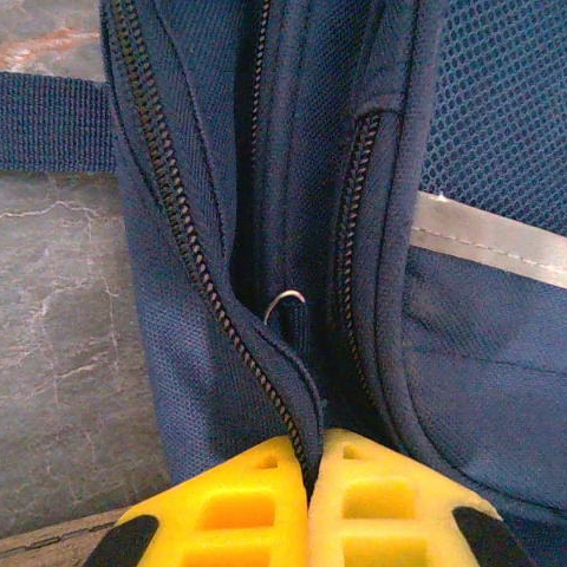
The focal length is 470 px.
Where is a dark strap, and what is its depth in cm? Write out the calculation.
Location: (11, 118)
Opposite edges: (26, 170), (29, 74)
Apparent span = sqrt((29 - 26)^2 + (170 - 74)^2) = 96 px
True span ≈ 2.4 cm
Distance = focal length * true span / apparent span = 470 * 2.4 / 96 = 11.8 cm
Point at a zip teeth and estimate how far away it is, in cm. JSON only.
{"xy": [182, 225], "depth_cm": 7.8}
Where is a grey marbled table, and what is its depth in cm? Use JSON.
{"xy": [34, 343], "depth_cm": 12.3}
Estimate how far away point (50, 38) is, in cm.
12.9
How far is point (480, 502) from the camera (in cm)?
6.5
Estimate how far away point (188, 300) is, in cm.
9.1
